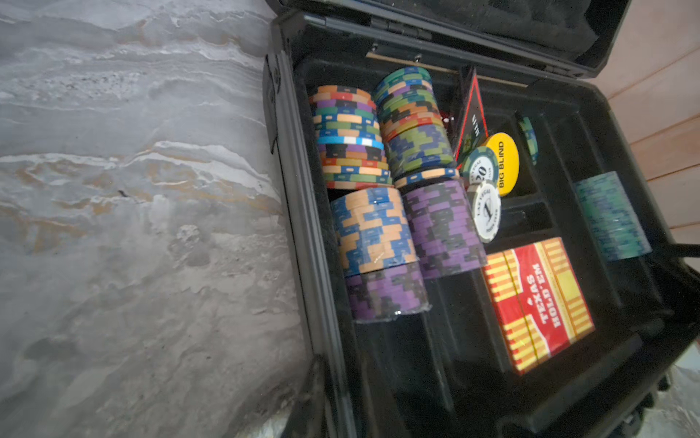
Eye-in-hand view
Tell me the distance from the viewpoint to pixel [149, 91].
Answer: 0.128 m
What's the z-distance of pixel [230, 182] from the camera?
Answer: 0.131 m
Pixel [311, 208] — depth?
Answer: 0.090 m
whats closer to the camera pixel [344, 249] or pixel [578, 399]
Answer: Pixel [344, 249]
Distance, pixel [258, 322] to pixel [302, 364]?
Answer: 0.029 m
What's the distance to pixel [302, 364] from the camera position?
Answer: 0.122 m
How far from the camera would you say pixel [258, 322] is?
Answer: 0.119 m
